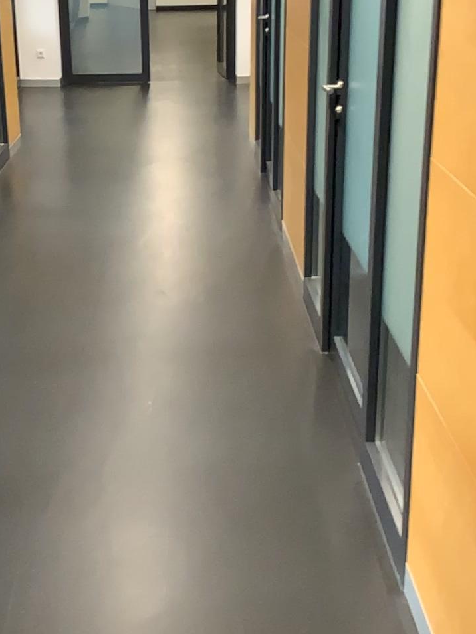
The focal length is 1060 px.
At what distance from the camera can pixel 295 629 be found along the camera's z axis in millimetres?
2474

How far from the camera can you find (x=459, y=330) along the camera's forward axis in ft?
6.63

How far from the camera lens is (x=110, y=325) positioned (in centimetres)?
435

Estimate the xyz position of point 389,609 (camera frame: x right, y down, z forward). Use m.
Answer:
(0.36, 0.69, 2.53)

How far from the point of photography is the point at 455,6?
2008 millimetres

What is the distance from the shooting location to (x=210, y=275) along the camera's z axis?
495 cm

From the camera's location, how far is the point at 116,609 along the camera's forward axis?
2542 millimetres

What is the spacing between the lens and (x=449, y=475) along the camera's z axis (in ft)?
7.03

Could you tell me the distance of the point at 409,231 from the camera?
241cm

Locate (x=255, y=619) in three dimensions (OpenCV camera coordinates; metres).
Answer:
(0.04, 0.71, 2.51)

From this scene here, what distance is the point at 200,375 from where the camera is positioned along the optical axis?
386 cm

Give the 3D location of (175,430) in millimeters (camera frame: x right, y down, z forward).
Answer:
(-203, 368, 3440)
